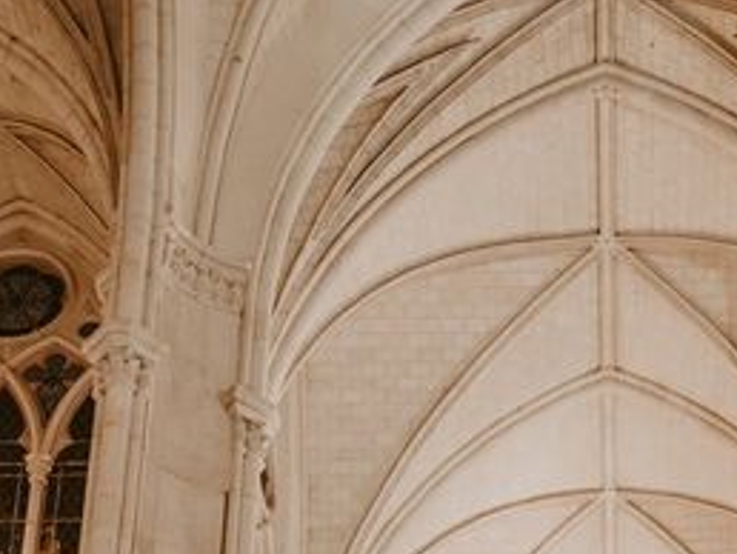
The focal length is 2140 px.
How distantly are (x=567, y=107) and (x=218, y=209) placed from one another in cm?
553

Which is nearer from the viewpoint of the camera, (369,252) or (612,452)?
(369,252)

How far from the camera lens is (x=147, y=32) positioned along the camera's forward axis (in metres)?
16.4

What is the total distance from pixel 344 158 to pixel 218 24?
3.45 meters

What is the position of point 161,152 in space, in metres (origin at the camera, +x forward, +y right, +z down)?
(16.37, -1.55, -0.93)

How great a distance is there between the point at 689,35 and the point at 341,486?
7.66 m

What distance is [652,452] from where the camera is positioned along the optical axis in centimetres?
2587

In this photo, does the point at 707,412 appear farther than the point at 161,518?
Yes

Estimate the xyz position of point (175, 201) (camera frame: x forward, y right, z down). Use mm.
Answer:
(16441, -1449, -570)

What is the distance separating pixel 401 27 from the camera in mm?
17768

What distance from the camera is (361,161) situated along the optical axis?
2046 cm

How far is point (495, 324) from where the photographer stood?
79.4 ft

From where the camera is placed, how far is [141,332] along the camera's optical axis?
15.4 metres

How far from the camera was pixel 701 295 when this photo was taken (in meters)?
23.5

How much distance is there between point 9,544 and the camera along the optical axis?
67.0 feet

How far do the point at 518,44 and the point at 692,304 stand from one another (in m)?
4.62

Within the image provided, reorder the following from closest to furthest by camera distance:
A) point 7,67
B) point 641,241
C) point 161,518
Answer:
point 161,518, point 7,67, point 641,241

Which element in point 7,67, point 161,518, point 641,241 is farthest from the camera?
point 641,241

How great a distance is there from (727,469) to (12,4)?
11180 mm

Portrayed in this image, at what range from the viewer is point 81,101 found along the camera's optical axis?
17.7 m

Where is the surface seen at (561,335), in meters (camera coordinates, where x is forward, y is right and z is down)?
(24.33, 2.19, 0.67)

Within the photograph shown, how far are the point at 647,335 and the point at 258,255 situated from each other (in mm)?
8464

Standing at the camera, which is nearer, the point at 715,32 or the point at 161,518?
the point at 161,518
